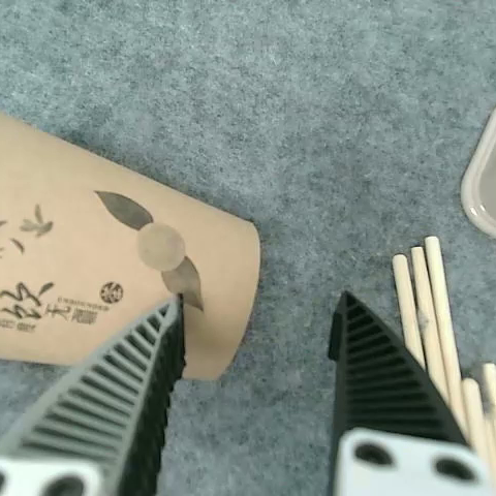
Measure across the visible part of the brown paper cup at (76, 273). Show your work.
True span ≈ 6.2 cm
Edges: (67, 363), (89, 153)
Apparent span = √((89 − 67)² + (363 − 153)²) = 211 px
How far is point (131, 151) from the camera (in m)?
0.196
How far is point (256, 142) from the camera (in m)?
0.204
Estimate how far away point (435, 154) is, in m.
0.216
